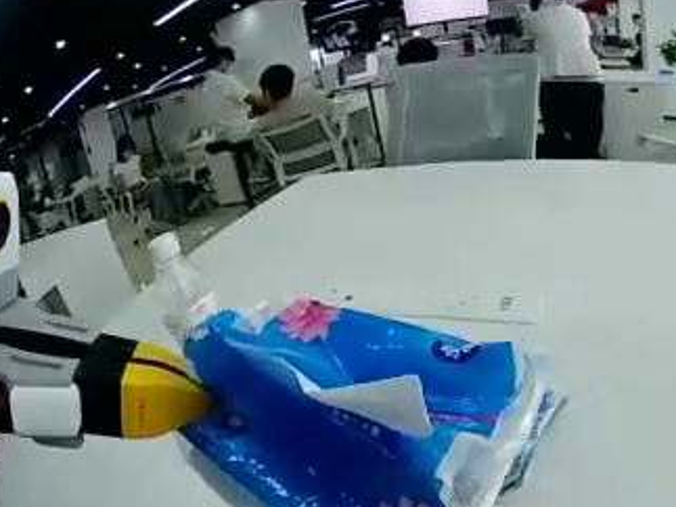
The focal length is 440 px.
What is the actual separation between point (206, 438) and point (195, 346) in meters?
0.041

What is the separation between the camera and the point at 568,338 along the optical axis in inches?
14.78

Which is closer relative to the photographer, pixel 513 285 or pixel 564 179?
pixel 513 285

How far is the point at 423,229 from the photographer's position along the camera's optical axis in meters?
0.702

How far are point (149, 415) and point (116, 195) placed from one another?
5.242 meters

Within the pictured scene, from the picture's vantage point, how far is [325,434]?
0.134 metres

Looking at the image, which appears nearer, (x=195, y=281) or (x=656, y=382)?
(x=656, y=382)

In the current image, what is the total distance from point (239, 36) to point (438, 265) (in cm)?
562.6

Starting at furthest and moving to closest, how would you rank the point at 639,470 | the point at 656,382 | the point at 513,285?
the point at 513,285 → the point at 656,382 → the point at 639,470

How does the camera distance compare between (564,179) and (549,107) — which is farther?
(549,107)

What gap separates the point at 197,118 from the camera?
498.0cm

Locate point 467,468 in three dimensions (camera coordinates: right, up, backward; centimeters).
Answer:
(3.5, -6.1, -11.0)

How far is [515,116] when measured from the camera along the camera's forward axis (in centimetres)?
97.8

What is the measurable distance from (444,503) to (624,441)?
0.795 feet

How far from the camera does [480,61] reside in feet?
3.400

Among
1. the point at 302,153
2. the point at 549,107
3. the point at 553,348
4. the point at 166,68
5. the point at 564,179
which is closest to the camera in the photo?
the point at 553,348

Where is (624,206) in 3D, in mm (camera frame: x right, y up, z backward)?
(451, 90, -602)

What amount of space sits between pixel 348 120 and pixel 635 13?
12.162ft

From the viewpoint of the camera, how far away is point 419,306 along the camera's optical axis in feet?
1.645

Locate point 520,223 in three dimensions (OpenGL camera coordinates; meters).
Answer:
(0.275, 0.051, -0.636)

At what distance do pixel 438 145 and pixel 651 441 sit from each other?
3.261 ft

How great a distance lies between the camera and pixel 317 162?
9.683 feet

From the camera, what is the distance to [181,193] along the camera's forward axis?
4.507 metres
